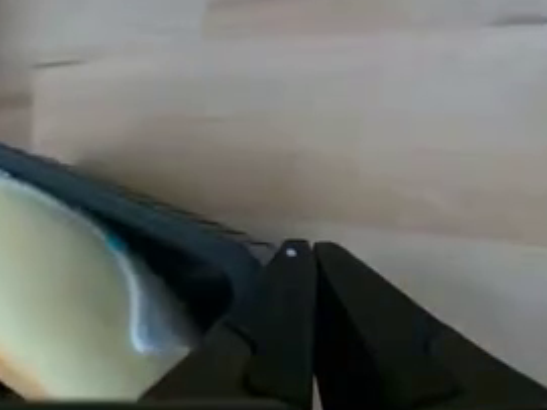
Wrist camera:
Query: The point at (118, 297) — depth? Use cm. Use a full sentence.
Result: Along the camera's viewing axis, the point at (118, 297) is 12.1 centimeters out.
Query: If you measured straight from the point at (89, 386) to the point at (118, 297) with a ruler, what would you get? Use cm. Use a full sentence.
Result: The direct distance between the point at (89, 386) and the point at (118, 297) works out to 1.6 centimeters.
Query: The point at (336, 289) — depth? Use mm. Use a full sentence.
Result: Along the camera's viewing axis, the point at (336, 289) is 86 millimeters out.
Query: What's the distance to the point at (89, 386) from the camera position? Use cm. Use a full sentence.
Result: From the lens, the point at (89, 386) is about 11.5 centimeters away.
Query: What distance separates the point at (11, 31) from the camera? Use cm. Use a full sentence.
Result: Along the camera's viewing axis, the point at (11, 31) is 19.5 centimeters out.
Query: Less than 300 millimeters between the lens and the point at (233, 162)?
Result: Yes.
